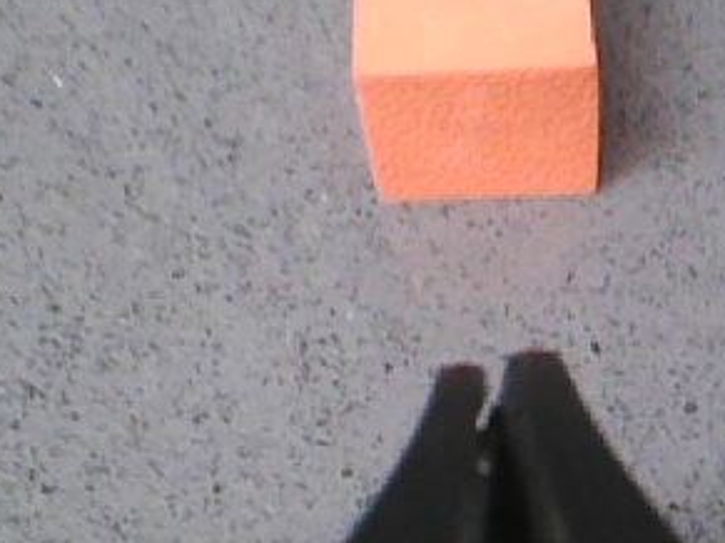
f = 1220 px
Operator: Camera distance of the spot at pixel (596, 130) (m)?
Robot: 0.304 m.
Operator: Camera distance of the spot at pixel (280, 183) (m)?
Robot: 0.346 m.
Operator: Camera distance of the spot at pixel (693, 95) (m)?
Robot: 0.342 m.
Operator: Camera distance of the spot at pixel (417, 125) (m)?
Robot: 0.304 m.
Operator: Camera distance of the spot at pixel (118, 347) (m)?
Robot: 0.327 m.
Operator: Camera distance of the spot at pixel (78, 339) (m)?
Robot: 0.329 m.
